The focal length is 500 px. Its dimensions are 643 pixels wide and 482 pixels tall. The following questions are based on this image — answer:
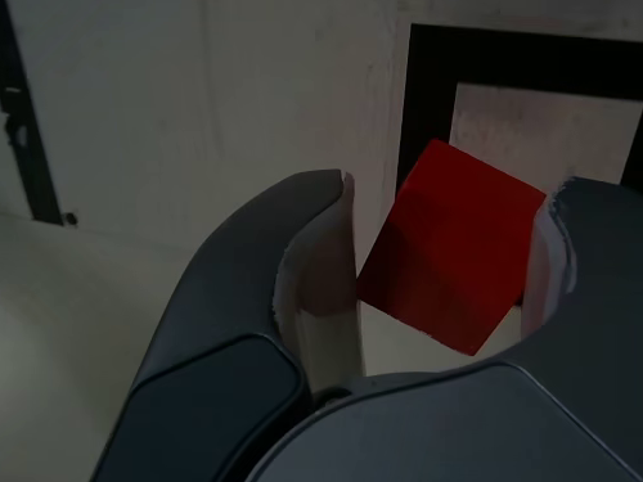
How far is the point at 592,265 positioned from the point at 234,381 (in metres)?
0.055

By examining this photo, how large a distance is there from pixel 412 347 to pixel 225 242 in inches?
6.25

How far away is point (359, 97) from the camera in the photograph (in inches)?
7.30

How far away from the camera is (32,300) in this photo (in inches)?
11.92

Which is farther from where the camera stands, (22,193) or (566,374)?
(22,193)

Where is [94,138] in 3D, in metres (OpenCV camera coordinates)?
(-0.103, -0.047, 0.233)

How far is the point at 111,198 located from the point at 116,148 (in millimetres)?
27

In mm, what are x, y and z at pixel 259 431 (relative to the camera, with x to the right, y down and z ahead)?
(-8, 24, 64)

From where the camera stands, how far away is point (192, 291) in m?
0.084

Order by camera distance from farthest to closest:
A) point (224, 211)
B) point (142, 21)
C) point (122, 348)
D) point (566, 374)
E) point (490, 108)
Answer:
point (122, 348), point (224, 211), point (142, 21), point (490, 108), point (566, 374)

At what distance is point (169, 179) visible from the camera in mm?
231

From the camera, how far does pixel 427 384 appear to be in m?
0.062

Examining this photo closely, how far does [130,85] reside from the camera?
0.704 ft

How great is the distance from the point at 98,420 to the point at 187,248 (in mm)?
168

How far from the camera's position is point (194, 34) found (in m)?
0.195

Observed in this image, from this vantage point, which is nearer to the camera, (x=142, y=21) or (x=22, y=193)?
(x=142, y=21)

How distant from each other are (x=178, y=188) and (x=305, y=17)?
0.320ft

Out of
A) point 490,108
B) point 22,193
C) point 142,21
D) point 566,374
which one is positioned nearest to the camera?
point 566,374

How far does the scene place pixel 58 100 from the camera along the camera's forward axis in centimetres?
23.0

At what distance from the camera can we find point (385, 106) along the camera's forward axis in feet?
0.603

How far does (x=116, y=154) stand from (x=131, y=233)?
0.133 ft

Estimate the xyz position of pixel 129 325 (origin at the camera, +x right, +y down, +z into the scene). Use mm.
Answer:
(-106, 47, 286)

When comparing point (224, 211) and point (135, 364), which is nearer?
point (224, 211)
